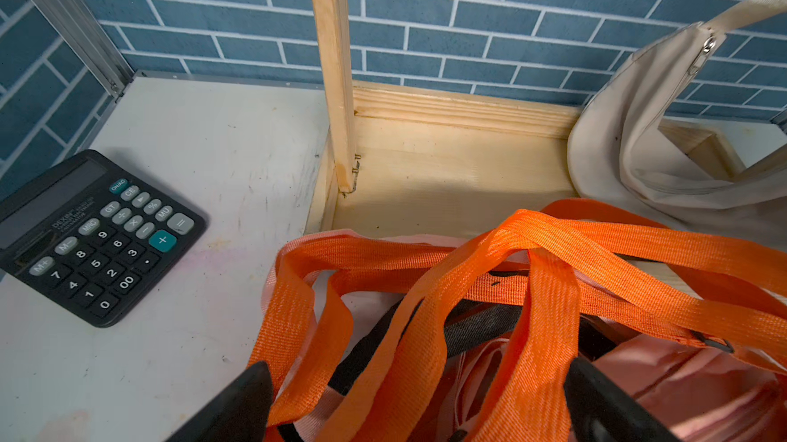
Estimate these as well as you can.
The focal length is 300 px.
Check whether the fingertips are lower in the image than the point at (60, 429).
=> No.
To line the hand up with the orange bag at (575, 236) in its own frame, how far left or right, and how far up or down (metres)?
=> It's 0.118 m to the right and 0.042 m down in the gripper's frame.
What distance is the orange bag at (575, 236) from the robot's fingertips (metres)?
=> 0.178 m, roughly.
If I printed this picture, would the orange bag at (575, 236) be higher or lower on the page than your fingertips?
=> The orange bag at (575, 236) is higher in the picture.
